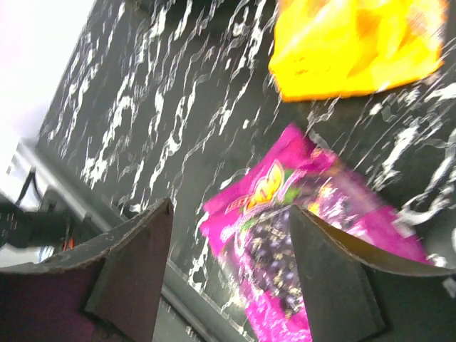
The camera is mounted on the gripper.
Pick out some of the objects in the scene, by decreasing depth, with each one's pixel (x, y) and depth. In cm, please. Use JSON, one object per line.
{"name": "yellow plastic bag", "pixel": [323, 49], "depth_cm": 22.4}
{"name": "pink snack bag", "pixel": [246, 229], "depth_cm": 22.4}

